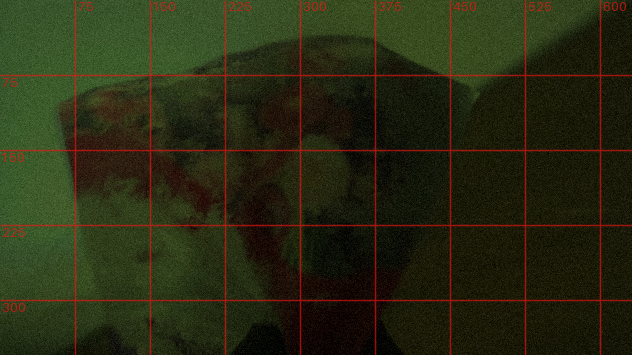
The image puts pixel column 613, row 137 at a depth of 168 millimetres.
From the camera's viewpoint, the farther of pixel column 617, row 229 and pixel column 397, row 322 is pixel column 397, row 322.
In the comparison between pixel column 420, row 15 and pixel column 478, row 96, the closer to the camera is pixel column 420, row 15.
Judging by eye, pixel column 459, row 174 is 215 millimetres from the camera.
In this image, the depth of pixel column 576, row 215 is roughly 168 millimetres.
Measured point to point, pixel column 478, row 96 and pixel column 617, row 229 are 111 millimetres apart.
